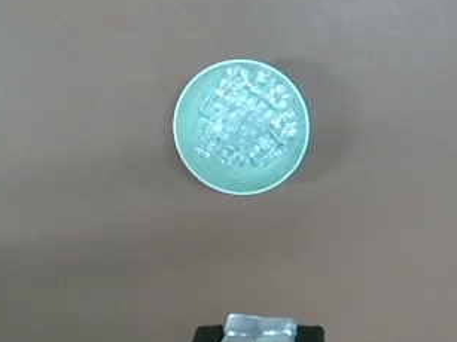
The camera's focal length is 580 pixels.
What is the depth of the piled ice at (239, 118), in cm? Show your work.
Real size ≈ 10.0 cm
Opposite edges: (203, 115), (299, 125)
Size in pixels = √((299 - 203)² + (125 - 115)²) = 97 px
Depth = focal length · real size / size in pixels = 580 · 10.0 / 97 = 59.8 cm
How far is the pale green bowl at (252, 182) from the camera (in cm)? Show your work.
Real size ≈ 13.5 cm
Opposite edges: (173, 127), (308, 127)
Size in pixels = 308 - 173 = 135 px
Depth = focal length · real size / size in pixels = 580 · 13.5 / 135 = 58.0 cm
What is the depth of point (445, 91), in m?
0.604
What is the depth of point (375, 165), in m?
0.619
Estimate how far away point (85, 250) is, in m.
0.649
